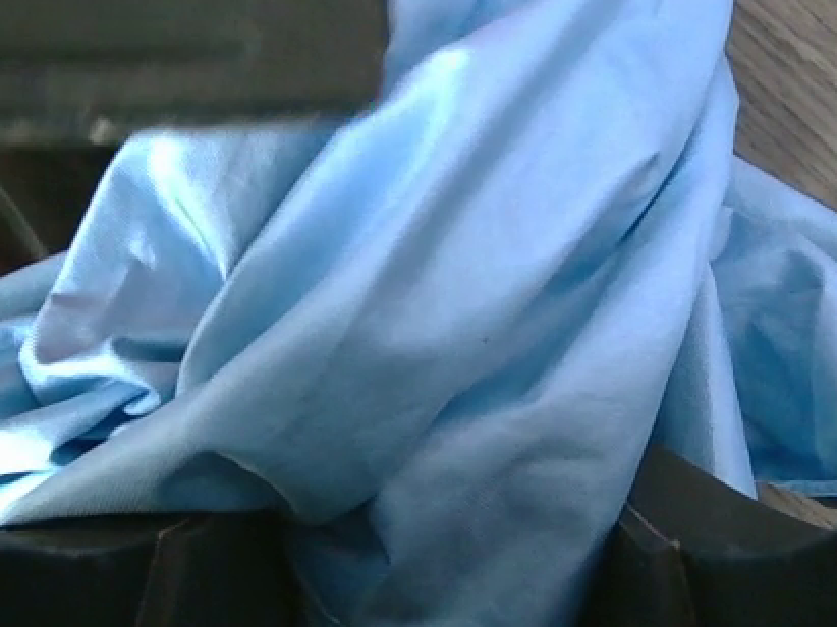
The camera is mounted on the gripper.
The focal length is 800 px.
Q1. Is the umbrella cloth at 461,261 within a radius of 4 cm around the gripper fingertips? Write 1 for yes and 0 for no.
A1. 0

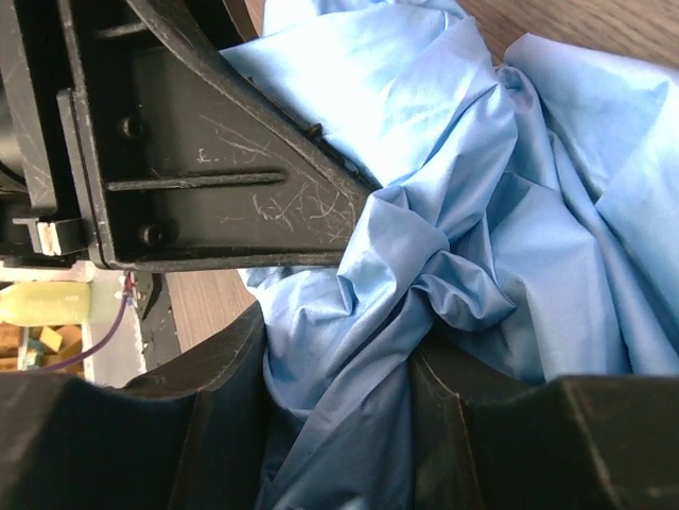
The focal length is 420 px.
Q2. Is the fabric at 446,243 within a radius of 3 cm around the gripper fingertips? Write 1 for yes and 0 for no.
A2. 0

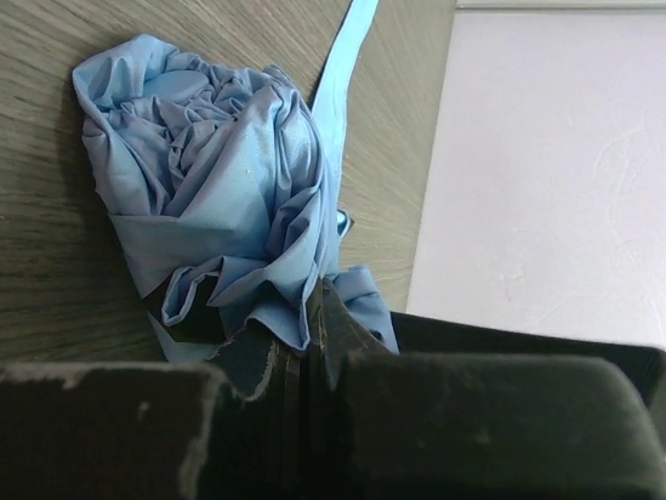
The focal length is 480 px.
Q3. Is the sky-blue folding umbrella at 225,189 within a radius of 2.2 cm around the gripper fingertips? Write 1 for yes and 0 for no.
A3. 0

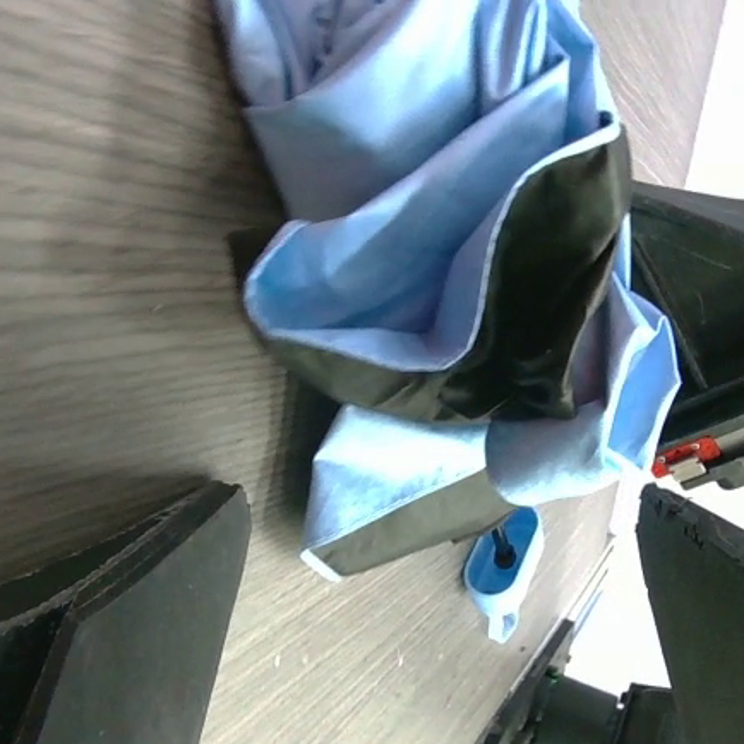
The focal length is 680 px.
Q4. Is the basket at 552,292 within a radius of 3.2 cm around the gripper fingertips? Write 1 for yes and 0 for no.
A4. 0

